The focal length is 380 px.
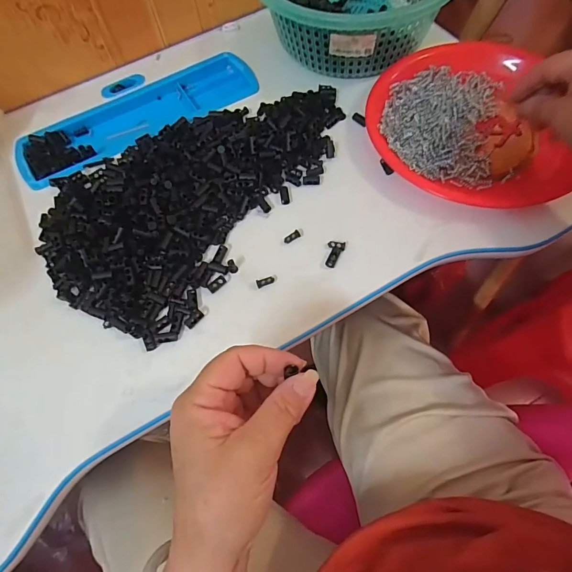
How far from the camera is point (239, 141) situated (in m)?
0.402

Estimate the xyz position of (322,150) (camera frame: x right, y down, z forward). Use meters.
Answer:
(0.040, -0.147, 0.409)

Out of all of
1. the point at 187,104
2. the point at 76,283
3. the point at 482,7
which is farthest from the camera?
the point at 482,7

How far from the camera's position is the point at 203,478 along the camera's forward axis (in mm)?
191

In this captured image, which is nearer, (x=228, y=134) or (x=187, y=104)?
(x=228, y=134)

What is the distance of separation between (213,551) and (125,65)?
56.4 centimetres

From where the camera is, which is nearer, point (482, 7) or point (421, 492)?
point (421, 492)

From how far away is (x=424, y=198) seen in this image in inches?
14.74

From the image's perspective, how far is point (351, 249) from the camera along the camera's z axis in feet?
1.180

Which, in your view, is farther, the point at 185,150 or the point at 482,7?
the point at 482,7

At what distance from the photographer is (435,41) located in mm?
482

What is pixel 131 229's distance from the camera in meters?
0.363

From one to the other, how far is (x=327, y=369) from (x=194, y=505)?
321mm

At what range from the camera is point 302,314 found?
13.15 inches

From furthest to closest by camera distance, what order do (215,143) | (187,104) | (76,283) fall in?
(187,104)
(215,143)
(76,283)

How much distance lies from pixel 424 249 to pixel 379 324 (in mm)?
142

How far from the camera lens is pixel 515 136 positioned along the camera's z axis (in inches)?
15.89

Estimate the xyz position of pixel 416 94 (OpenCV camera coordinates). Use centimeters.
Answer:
(14.8, -21.7, 42.6)

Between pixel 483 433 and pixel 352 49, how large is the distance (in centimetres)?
43.3

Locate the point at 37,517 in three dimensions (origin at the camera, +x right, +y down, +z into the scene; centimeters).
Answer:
(-18.9, 17.5, 28.6)

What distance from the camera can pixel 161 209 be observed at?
0.374m

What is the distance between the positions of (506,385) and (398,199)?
652 millimetres

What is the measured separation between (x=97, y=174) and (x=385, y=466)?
1.457 ft
